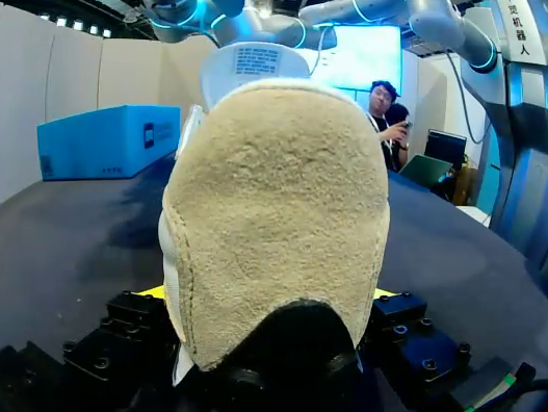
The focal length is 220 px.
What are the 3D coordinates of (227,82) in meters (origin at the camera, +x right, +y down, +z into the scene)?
(-0.033, -0.086, 0.135)

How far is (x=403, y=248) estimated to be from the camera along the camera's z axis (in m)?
0.207

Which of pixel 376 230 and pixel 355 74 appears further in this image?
pixel 355 74

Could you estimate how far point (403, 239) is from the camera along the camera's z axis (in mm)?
224

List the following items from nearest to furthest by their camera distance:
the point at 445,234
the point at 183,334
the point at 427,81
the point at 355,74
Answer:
the point at 183,334 → the point at 445,234 → the point at 355,74 → the point at 427,81

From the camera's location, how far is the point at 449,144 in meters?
1.754

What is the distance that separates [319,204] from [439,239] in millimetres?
264

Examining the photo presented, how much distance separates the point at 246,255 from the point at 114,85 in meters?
2.795

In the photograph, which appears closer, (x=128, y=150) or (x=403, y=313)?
(x=403, y=313)

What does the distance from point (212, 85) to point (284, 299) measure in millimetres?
142

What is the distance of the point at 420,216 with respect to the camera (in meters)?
0.286

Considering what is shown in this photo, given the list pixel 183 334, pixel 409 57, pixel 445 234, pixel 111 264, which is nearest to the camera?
pixel 183 334

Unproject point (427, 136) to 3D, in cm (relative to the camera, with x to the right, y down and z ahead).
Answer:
(187.7, -81.7, 209.6)

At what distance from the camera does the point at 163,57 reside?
2016mm

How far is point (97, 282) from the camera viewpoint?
0.403 ft

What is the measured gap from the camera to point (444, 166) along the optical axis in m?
0.917

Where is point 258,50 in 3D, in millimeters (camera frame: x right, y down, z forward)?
(-10, -108, 125)

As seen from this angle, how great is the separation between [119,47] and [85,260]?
2812mm

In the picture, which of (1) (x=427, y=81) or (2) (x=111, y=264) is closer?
(2) (x=111, y=264)

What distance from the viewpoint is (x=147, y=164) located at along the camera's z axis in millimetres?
425

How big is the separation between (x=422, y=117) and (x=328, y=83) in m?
1.391

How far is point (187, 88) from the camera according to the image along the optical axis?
2175 millimetres

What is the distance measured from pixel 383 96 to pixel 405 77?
113.7 cm
